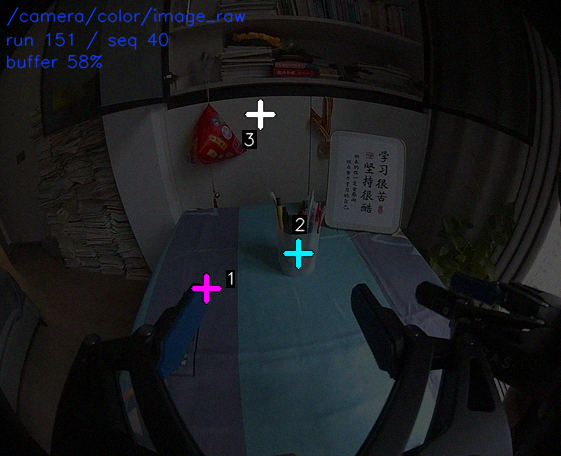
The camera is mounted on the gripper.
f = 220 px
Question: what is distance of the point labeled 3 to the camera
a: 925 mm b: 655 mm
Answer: b: 655 mm

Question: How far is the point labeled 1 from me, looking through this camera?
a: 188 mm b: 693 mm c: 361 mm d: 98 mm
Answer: c: 361 mm

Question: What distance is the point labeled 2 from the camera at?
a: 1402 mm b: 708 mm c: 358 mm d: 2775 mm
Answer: c: 358 mm

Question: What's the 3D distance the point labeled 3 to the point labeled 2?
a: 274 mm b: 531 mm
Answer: b: 531 mm

